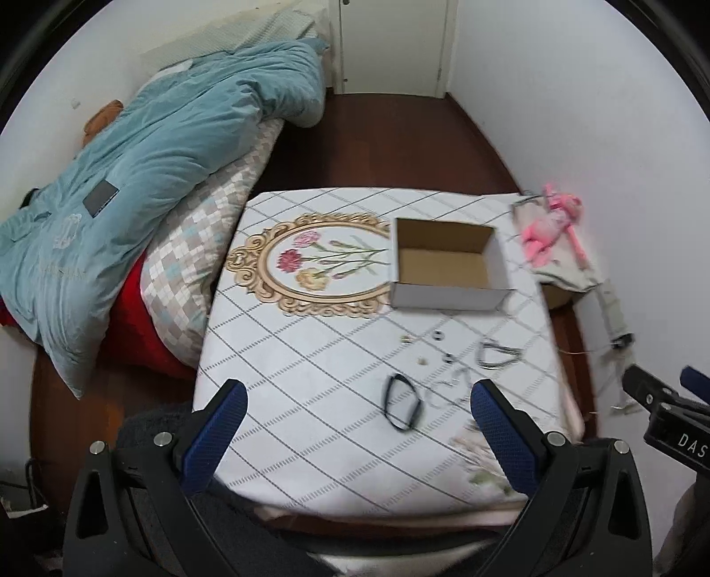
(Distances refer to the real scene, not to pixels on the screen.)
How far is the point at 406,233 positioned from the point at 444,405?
0.286 metres

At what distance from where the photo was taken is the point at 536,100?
746 millimetres

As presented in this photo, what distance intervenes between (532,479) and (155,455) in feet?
0.370

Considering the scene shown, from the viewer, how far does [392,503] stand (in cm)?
27.8

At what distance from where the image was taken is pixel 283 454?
0.307m

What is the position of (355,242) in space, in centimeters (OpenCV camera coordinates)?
(-0.3, -10.7, 48.1)

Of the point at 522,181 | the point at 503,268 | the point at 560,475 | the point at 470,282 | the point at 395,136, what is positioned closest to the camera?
the point at 560,475

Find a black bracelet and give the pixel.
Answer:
(402,402)

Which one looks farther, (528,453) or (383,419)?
(383,419)

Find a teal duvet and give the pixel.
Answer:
(147,178)

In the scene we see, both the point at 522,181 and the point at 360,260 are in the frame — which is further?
the point at 522,181

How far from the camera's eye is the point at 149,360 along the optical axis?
492mm

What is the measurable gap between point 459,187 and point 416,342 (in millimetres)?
1183

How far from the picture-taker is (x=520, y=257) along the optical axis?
0.471 metres

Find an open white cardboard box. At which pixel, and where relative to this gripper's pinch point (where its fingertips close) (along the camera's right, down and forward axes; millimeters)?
(446, 269), offset (155, -92, 320)

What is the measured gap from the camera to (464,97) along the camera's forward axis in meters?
1.435

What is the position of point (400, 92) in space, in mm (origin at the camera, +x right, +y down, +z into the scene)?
(369, -1768, 1774)

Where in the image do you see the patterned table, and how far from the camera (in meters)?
(311,377), 0.361 meters

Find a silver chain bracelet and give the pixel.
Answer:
(497, 355)

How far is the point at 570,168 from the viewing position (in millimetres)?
694

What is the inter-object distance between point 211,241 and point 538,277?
87.4 cm

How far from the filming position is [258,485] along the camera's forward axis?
0.282 meters

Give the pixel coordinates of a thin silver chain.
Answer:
(448, 386)
